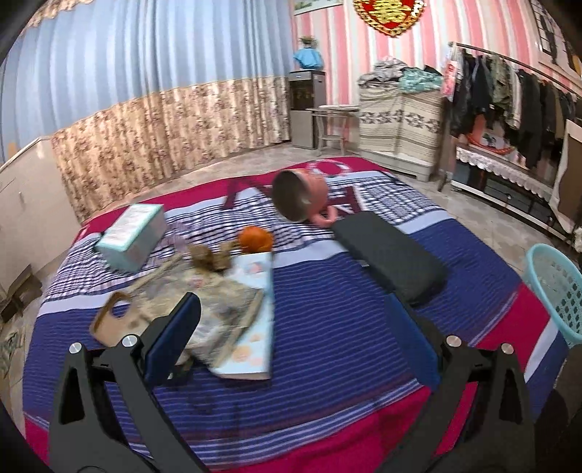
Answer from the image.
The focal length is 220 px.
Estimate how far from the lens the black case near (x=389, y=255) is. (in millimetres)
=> 243 mm or so.
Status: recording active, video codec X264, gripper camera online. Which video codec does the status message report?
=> X264
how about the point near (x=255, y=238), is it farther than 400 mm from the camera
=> no
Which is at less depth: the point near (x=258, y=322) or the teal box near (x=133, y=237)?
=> The point near (x=258, y=322) is closest.
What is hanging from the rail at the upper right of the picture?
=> clothes
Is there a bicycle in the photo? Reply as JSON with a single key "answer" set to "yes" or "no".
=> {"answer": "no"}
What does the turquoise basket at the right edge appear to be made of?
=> plastic
